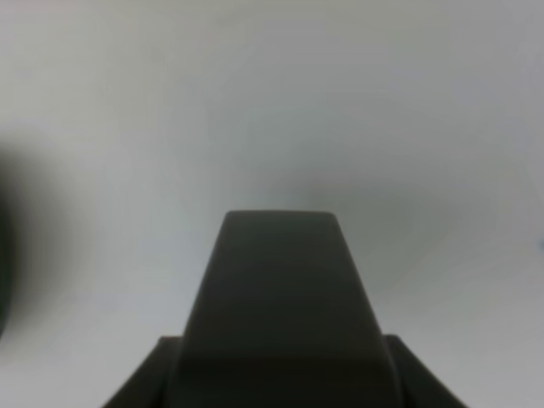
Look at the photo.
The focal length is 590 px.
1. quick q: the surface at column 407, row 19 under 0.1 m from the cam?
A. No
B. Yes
A. No
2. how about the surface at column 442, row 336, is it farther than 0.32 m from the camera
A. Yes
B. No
B. No
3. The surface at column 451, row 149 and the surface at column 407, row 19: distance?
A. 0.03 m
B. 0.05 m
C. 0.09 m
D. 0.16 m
B. 0.05 m
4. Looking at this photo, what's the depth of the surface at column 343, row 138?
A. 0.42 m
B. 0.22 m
B. 0.22 m
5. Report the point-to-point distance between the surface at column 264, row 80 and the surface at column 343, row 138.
0.04 m
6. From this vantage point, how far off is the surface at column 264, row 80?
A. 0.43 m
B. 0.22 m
B. 0.22 m
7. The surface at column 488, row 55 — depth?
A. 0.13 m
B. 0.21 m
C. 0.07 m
B. 0.21 m
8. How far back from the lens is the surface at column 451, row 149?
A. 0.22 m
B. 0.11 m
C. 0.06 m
A. 0.22 m
